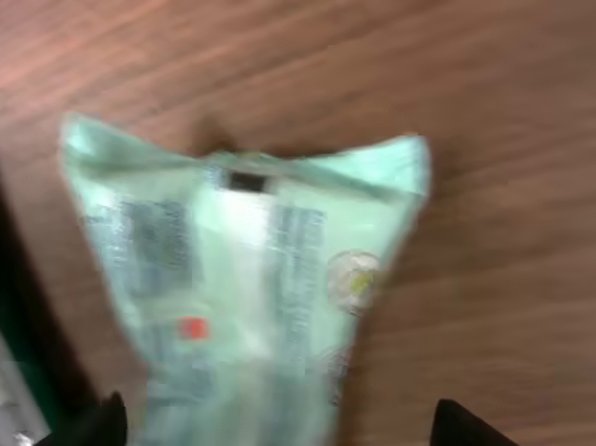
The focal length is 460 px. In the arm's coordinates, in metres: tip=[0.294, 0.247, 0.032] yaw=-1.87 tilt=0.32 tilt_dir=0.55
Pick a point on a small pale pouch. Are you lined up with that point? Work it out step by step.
Small pale pouch: pixel (242, 284)
Going straight down, the gripper lands at: (286, 400)
Gap right in the picture: about -0.009 m
Gap up in the picture: about 0.026 m
Picture right, in the arm's axes = (cos(yaw), sin(yaw)) = (cos(-1.87), sin(-1.87)) = (-0.295, -0.956)
Picture up, in the arm's axes = (-sin(yaw), cos(yaw)) = (0.956, -0.295)
Move = gap right * picture right + gap up * picture up = -0.009 * (-0.295, -0.956) + 0.026 * (0.956, -0.295) = (0.028, 0.001) m
New position = tip + move = (0.294, 0.247) + (0.028, 0.001) = (0.322, 0.248) m
Distance to move = sqrt(0.028^2 + 0.001^2) = 0.028 m
Lined up (within 0.02 m)? 0.028 >= 0.02, so no
